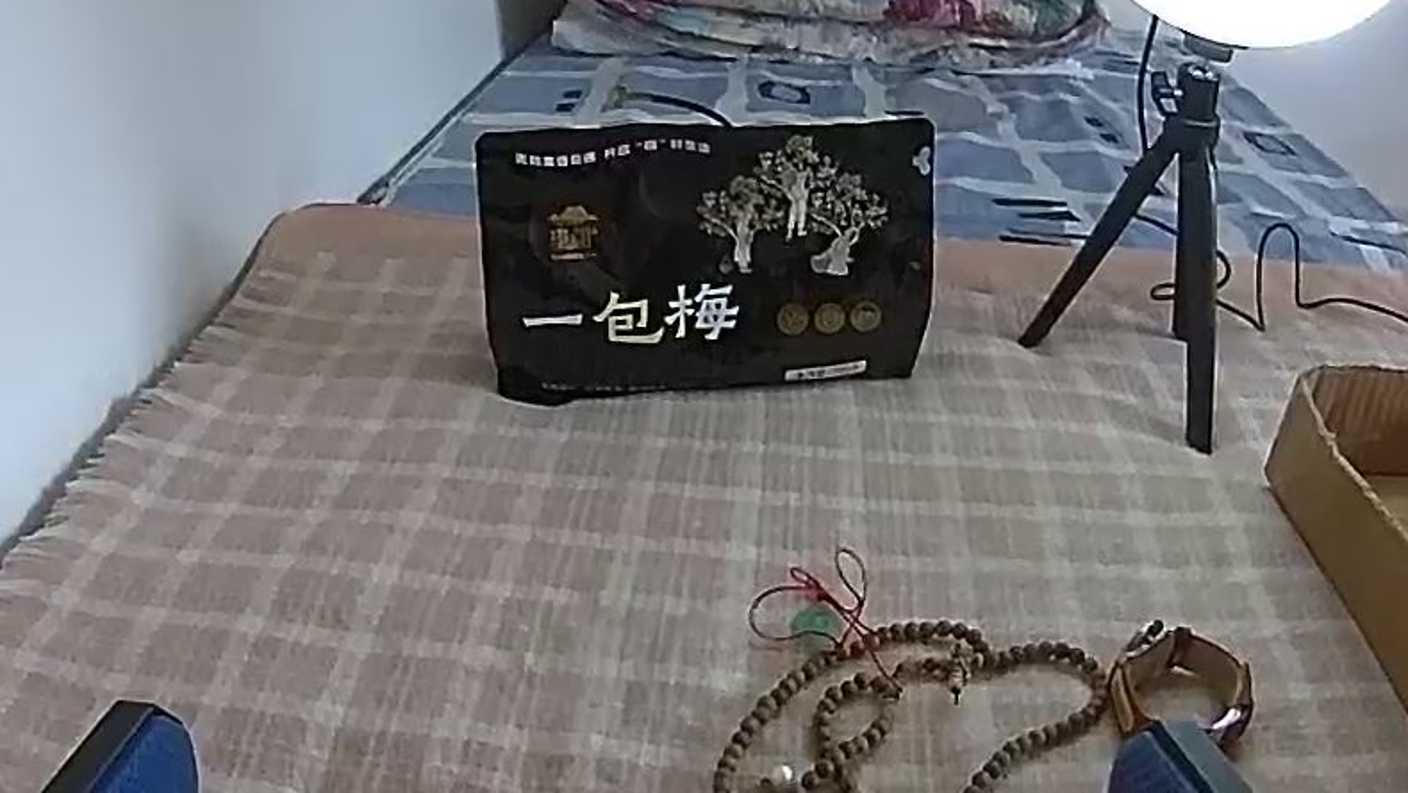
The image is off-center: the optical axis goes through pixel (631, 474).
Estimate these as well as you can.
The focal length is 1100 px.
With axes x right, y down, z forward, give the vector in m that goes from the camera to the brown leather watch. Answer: (0.200, 0.096, 0.386)
